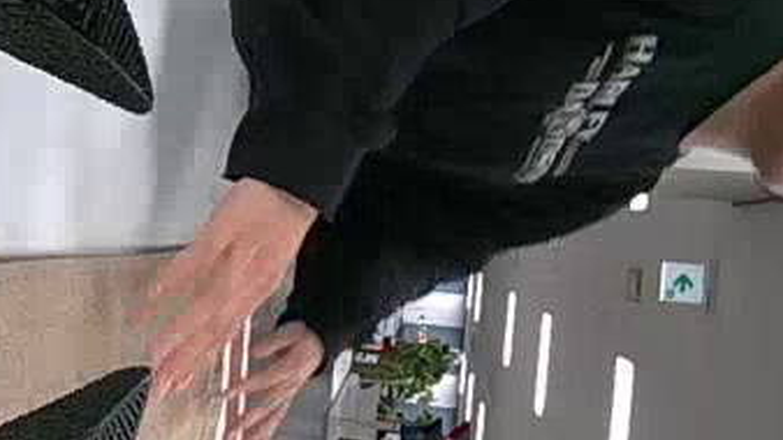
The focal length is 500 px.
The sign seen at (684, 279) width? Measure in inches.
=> 9.6 in
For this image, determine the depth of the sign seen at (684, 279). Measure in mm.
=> 2846 mm
